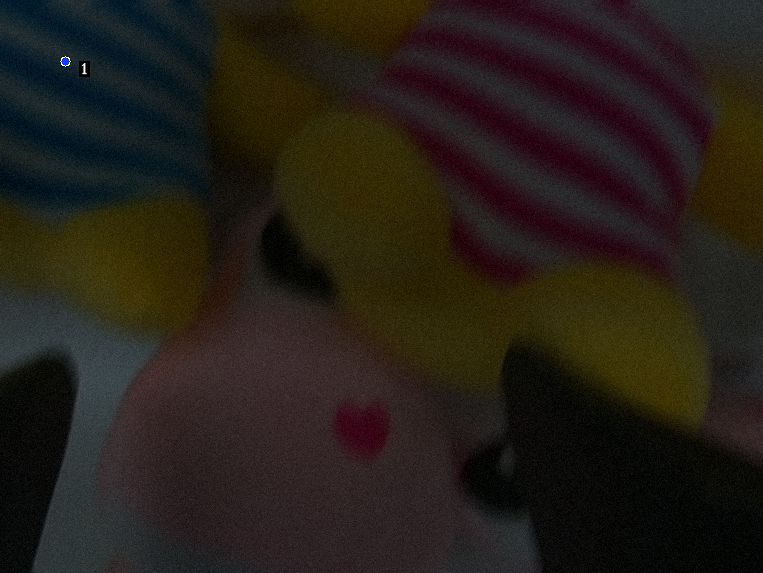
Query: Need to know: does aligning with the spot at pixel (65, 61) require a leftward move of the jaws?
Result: Yes.
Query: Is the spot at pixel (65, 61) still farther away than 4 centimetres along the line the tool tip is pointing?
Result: Yes.
